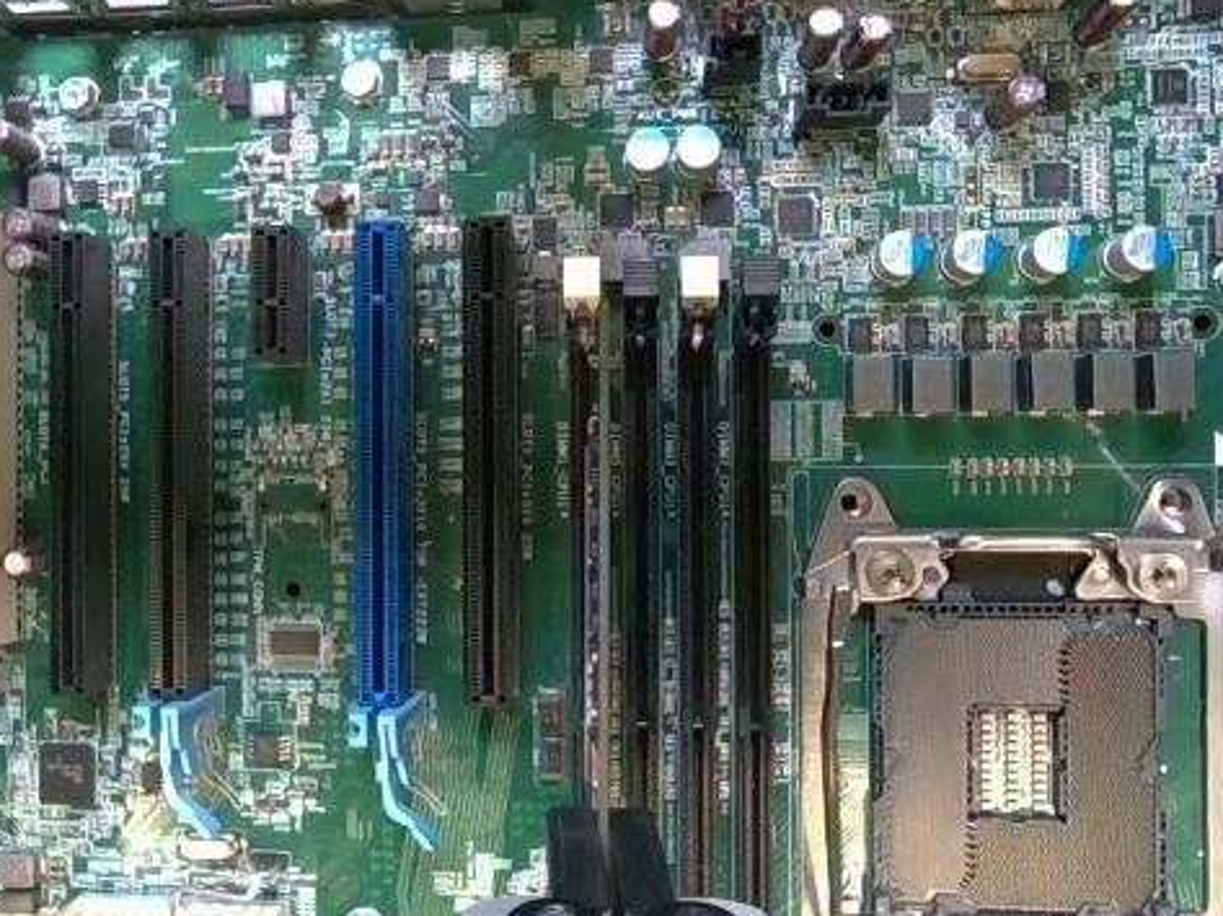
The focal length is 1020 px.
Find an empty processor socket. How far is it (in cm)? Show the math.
Location: (1014, 725)
Endpoints: (878, 761), (1155, 765)
Span in the image = sqrt((1155 - 878)**2 + (765 - 761)**2) = 277 px
True span ~ 4.8 cm
Depth = focal length * true span / span in the image = 1020 * 4.8 / 277 = 17.7 cm
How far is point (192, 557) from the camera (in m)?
0.198
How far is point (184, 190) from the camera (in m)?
0.204
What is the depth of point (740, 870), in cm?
18.8
